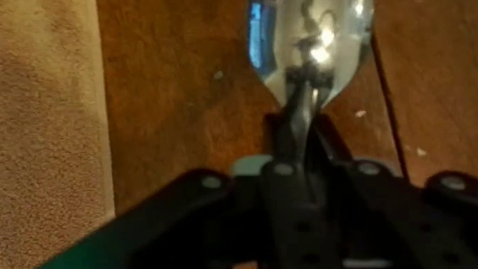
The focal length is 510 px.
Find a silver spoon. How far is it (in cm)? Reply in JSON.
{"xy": [310, 10], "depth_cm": 15.3}
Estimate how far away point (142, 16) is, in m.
0.32
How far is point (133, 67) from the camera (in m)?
0.32
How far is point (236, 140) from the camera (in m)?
0.31
